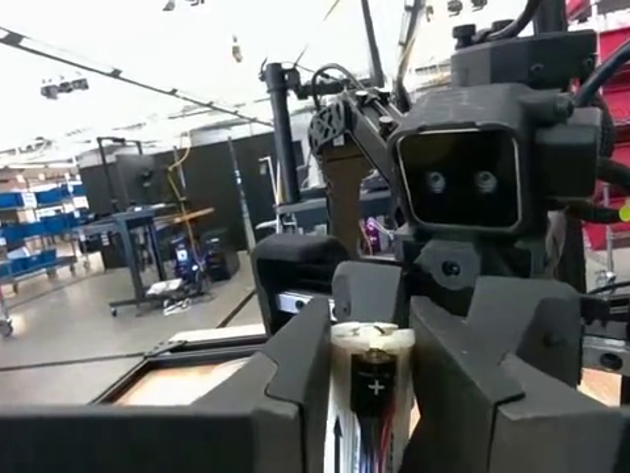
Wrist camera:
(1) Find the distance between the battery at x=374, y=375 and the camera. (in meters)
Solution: 0.092 meters
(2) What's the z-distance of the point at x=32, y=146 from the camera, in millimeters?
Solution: 5000 millimeters
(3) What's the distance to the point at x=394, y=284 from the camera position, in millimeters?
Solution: 149 millimeters
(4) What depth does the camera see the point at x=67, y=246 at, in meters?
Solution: 5.030 meters
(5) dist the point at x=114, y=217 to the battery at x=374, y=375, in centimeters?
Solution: 445.1 centimeters
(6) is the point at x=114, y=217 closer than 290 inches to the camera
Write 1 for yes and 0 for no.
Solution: 1
